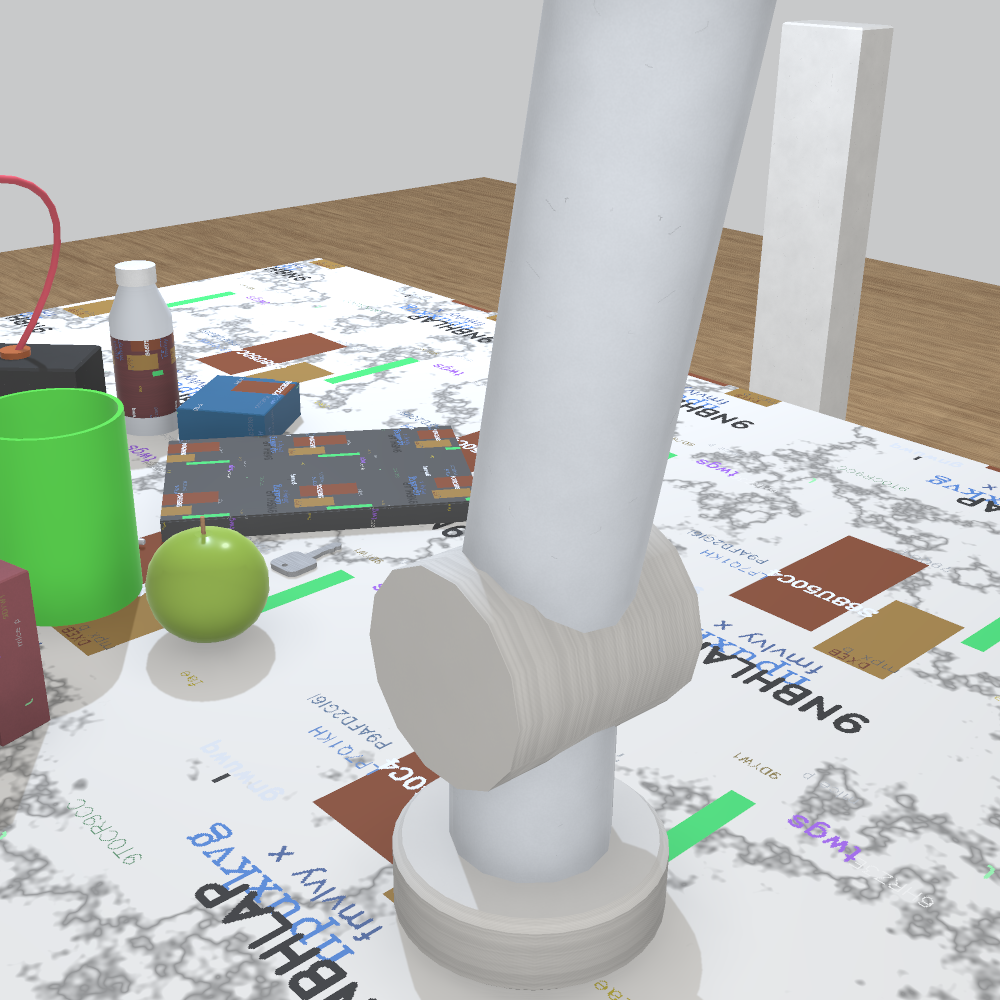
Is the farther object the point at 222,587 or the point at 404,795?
the point at 222,587

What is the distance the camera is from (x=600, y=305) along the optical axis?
402 mm

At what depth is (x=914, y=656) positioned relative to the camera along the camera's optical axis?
748 mm

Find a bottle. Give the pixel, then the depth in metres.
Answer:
(143, 351), 1.019 metres

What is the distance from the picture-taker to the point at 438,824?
55.0 centimetres

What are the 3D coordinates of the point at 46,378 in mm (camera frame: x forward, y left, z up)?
(1043, 355, 95)

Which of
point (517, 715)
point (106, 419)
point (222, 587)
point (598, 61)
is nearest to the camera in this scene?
point (598, 61)

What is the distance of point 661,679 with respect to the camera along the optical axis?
1.649 ft

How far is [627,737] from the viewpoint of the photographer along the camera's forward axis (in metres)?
0.67

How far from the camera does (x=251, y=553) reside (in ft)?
2.43

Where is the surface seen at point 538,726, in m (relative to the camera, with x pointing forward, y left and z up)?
(0.460, -0.013, -0.078)

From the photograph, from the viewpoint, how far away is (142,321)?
1.01 m

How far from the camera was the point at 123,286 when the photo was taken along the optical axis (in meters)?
1.01

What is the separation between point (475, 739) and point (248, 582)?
288mm

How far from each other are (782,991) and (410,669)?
0.627ft

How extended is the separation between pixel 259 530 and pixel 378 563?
9.1 centimetres

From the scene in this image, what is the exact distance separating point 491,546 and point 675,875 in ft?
0.66

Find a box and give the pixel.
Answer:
(239, 408)

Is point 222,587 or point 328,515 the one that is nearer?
point 222,587
